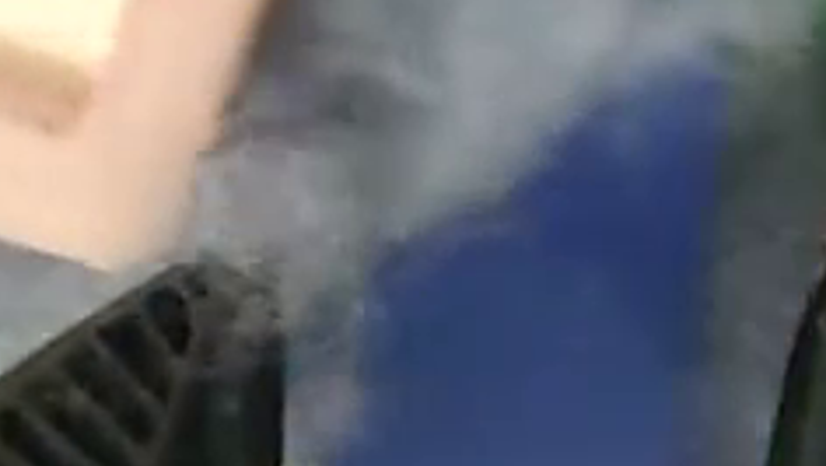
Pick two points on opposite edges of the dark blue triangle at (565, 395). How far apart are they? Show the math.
Actual span ≈ 2.8 cm
Edges: (360, 382), (699, 404)
Span in pixels = √((699 - 360)² + (404 - 382)²) = 340 px
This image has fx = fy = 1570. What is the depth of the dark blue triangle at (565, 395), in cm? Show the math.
Depth = focal length · actual span / span in pixels = 1570 · 2.8 / 340 = 12.9 cm
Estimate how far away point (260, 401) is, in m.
0.117
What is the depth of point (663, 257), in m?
0.128
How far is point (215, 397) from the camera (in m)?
0.112
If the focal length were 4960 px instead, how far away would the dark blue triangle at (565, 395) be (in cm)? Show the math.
Depth = focal length · actual span / span in pixels = 4960 · 2.8 / 340 = 40.8 cm
